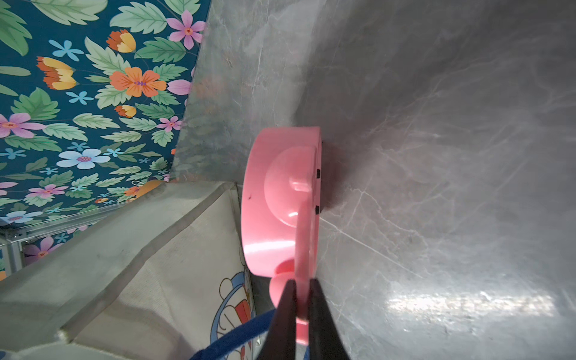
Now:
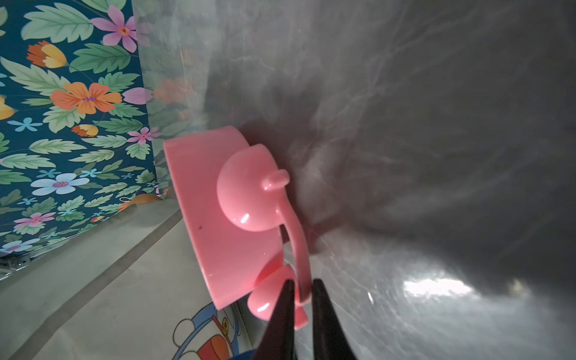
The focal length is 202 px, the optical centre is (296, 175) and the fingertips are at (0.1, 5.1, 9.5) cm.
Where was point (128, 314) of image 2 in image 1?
[187, 262]
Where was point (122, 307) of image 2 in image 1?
[184, 255]
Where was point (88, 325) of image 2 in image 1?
[165, 264]
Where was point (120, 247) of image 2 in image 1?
[175, 211]
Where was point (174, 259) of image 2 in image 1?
[218, 227]
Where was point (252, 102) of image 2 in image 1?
[329, 97]
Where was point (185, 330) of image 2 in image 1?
[227, 287]
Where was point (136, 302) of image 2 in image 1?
[193, 253]
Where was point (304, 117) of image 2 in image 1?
[377, 109]
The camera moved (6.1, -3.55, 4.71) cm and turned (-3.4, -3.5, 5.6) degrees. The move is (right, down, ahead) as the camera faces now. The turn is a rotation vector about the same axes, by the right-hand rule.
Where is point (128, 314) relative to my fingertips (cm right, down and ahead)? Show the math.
Same point in image 1: (187, 262)
Lens distortion: small
Without the rotation = (187, 262) rotated by (3.4, 3.5, -5.6) degrees = (213, 255)
Disparity in x = 213 - 128 = 85 px
Pixels from centre = 213 - 296 = -83 px
Depth = (focal length × move right - pixels from centre × move ahead) / disparity = (202 × 6.1 - (-83) × 4.71) / 85 = (1232.2 - (-390.93)) / 85 = 1623.13 / 85 = 19.1 cm
Right of the camera ≈ -16.1 cm
Down from the camera ≈ 12.4 cm
From the fingertips = (right, down, depth) - fingertips = (-16.1, 12.4, 19.1) - (0.1, 5.1, 9.5) = (-16.2, 7.3, 9.6) cm
Between the fingers? no
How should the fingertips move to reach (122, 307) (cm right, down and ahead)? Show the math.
Same point in image 1: (184, 255)
Lens distortion: small
Without the rotation = (184, 255) rotated by (3.4, 3.5, -5.6) degrees = (209, 249)
Disparity in x = 209 - 122 = 87 px
Pixels from centre = 209 - 296 = -87 px
Depth = (focal length × move right - pixels from centre × move ahead) / disparity = (202 × 6.1 - (-87) × 4.71) / 87 = (1232.2 - (-409.77)) / 87 = 1641.97 / 87 = 18.9 cm
Right of the camera ≈ -16.4 cm
Down from the camera ≈ 11.6 cm
From the fingertips = (right, down, depth) - fingertips = (-16.4, 11.6, 18.9) - (0.1, 5.1, 9.5) = (-16.5, 6.5, 9.4) cm
Between the fingers? no
